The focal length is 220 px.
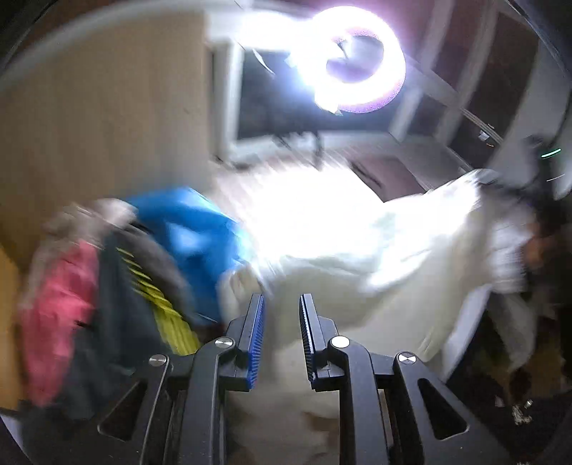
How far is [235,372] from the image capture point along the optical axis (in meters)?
0.07

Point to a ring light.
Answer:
[358, 61]

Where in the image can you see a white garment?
[358, 258]

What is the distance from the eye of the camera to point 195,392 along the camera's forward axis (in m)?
0.05

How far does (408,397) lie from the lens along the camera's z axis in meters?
0.04

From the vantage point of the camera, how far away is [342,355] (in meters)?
0.07

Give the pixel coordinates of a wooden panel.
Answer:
[100,125]

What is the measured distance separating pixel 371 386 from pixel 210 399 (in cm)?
4.7

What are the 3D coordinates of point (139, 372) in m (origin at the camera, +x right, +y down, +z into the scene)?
(-0.049, 0.045, 0.053)

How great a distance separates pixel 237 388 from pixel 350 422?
4.0 cm

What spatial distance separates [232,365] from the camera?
6.8 centimetres

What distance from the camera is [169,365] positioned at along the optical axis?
0.201 feet

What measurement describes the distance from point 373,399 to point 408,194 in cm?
76.9

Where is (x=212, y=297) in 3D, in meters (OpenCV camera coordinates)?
(-0.103, 0.084, 0.306)

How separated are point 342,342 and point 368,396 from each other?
0.086ft

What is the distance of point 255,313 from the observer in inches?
3.68

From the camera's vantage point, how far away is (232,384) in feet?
0.21
